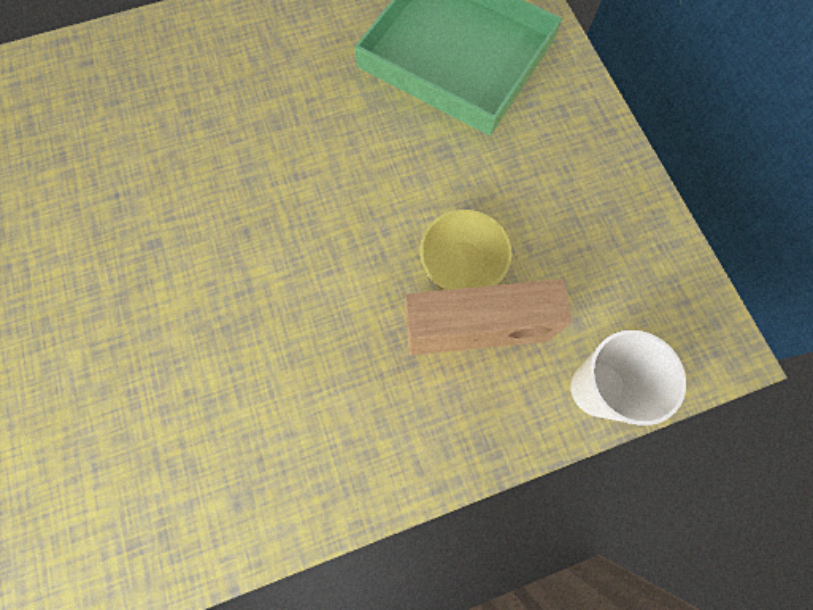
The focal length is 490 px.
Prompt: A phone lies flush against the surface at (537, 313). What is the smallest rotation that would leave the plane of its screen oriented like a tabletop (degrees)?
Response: 0°

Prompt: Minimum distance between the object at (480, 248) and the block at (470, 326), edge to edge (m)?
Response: 0.006 m

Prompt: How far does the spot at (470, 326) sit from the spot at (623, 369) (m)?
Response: 0.167 m

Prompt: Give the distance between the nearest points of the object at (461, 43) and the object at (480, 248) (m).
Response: 0.116 m

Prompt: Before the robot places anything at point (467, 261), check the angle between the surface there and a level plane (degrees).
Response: 0°

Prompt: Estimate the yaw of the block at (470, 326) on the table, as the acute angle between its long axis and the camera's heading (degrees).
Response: 84°

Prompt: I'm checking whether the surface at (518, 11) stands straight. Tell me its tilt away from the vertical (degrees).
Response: 2°

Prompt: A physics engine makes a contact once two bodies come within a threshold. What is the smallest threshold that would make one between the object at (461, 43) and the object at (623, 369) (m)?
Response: 0.269 m

